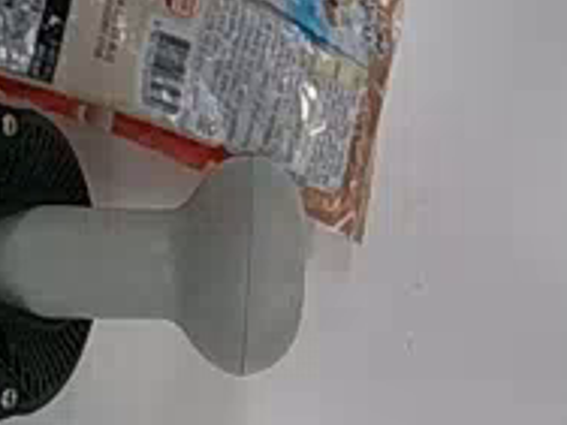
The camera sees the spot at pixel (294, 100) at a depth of 295 millimeters.
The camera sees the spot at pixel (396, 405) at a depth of 374 millimeters.
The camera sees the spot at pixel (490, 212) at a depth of 436 millimeters.
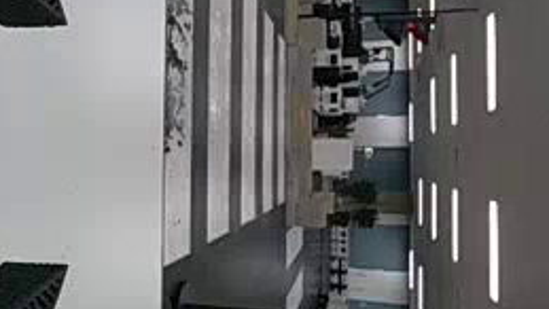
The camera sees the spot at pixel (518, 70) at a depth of 5194 millimeters.
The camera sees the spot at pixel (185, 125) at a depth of 2745 millimeters.
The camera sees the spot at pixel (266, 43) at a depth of 5174 millimeters.
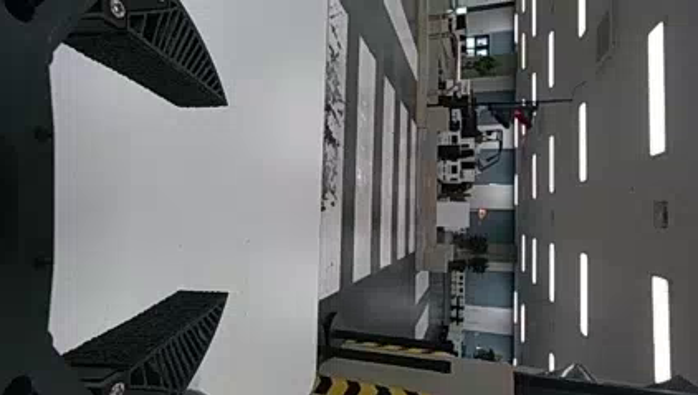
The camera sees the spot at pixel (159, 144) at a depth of 324 millimeters.
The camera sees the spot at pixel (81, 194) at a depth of 263 millimeters.
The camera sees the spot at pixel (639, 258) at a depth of 3715 millimeters.
